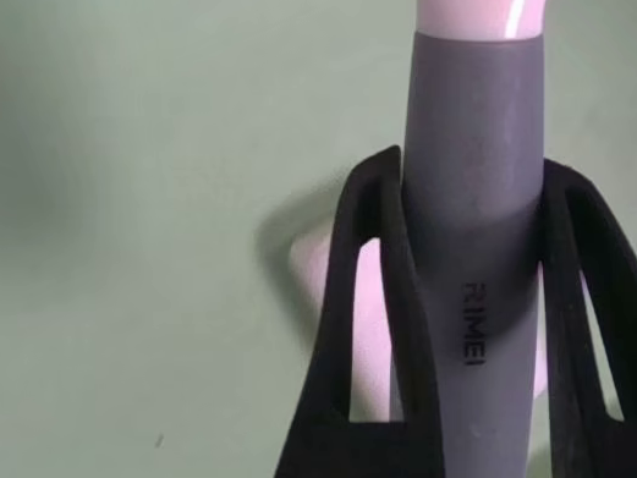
**Question:** Compared with the spot at pixel (x=246, y=105), is the utensil at (x=470, y=279) closer to the camera? (Y/N)
**Answer:** Y

**Question:** From the camera, how far is the spot at pixel (x=212, y=183), in mm? Reply in plain English.
**Answer:** Relative to the camera, the spot at pixel (x=212, y=183) sits at a depth of 245 mm.

**Question:** Quick one: the spot at pixel (x=614, y=125) or the spot at pixel (x=511, y=456), which is farther out from the camera? Reply in plain English.
**Answer:** Of the pair the spot at pixel (x=511, y=456) and the spot at pixel (x=614, y=125), the one farther out is the spot at pixel (x=614, y=125).

**Question:** From the camera, how far is the spot at pixel (x=422, y=418), in mm? Reply in plain English.
**Answer:** The distance from the camera to the spot at pixel (x=422, y=418) is 104 mm.

**Question:** What is the distance between the camera and the spot at pixel (x=171, y=463), in mm? Reply in plain English.
**Answer:** From the viewpoint of this photo, the spot at pixel (x=171, y=463) is 254 mm away.

**Question:** How far is the spot at pixel (x=335, y=190) from where the picture was taken, in mm? Reply in plain English.
**Answer:** The spot at pixel (x=335, y=190) has a depth from the camera of 256 mm.

**Question:** Say how far the spot at pixel (x=614, y=125) is from the utensil at (x=470, y=279). Report lengths in mm. Reply in plain English.
**Answer:** From the spot at pixel (x=614, y=125) to the utensil at (x=470, y=279) it is 171 mm.

